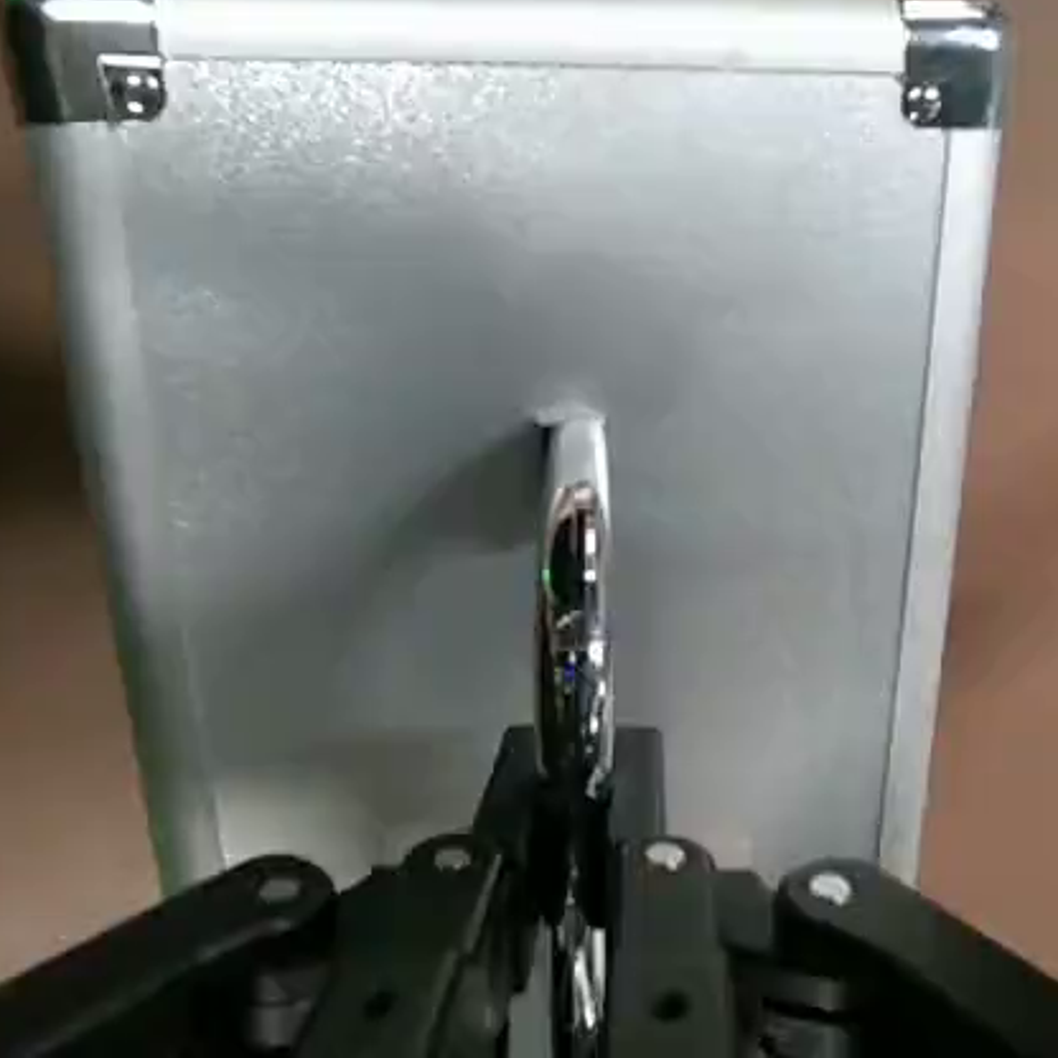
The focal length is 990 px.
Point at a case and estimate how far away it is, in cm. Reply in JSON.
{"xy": [385, 212], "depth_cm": 15.2}
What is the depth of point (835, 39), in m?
0.160
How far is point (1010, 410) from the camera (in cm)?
37.5
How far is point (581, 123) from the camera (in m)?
0.155
